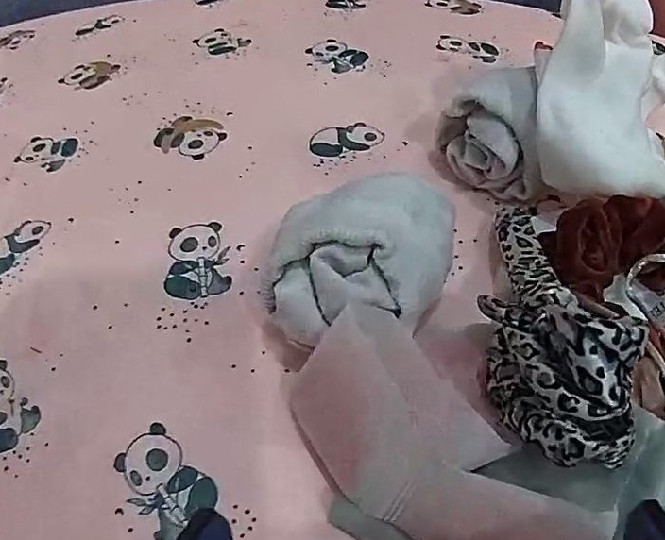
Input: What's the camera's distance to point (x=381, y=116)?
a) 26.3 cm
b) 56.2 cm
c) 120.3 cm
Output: a
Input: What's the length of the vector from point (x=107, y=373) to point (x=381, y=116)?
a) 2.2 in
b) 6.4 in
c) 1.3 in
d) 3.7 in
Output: b
